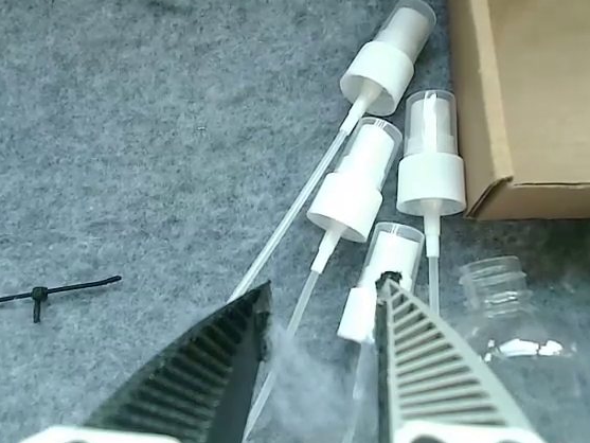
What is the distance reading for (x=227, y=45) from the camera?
0.676ft

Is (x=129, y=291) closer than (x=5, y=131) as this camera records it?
Yes

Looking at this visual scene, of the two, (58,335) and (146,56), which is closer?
(58,335)

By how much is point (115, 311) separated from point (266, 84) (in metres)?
0.109

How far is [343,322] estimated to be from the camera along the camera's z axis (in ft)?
0.511

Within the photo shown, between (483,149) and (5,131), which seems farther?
(5,131)

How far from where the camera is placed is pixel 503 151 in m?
0.135

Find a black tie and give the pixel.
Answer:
(38, 294)

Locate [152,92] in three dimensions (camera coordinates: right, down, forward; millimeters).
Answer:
(-61, -55, 205)

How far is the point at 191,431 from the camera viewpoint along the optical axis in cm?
8.2

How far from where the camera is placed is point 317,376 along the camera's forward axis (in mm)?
167

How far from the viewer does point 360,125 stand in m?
0.179

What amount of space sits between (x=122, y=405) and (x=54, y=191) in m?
0.142

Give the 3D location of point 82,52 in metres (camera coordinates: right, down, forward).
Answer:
(-0.096, -0.076, 0.216)

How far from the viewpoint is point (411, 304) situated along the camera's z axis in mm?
122

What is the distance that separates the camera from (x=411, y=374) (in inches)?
3.79

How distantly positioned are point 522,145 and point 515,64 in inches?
1.30

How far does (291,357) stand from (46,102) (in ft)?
0.509
